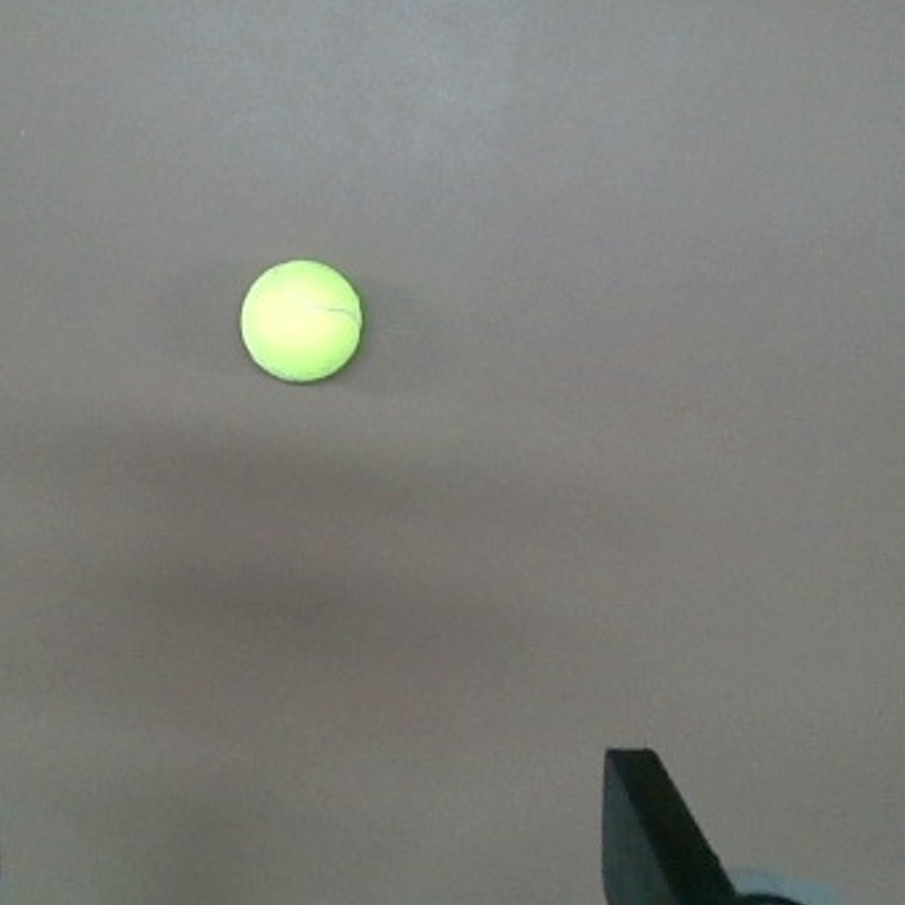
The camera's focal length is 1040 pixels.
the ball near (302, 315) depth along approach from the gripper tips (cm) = 39
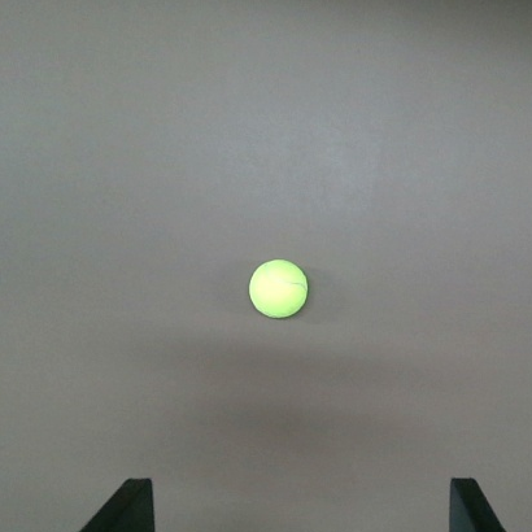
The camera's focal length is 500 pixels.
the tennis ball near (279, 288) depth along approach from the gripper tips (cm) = 39
